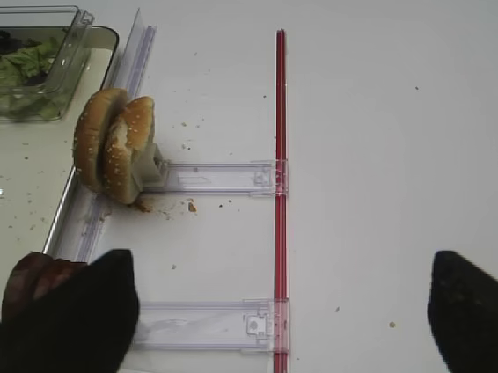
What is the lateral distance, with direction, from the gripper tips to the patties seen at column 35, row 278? About 6.2 inches left, I think.
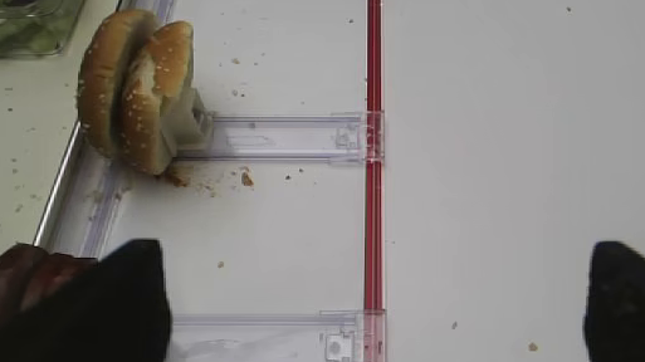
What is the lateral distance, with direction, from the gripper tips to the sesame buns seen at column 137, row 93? About 5.0 inches left, I think.
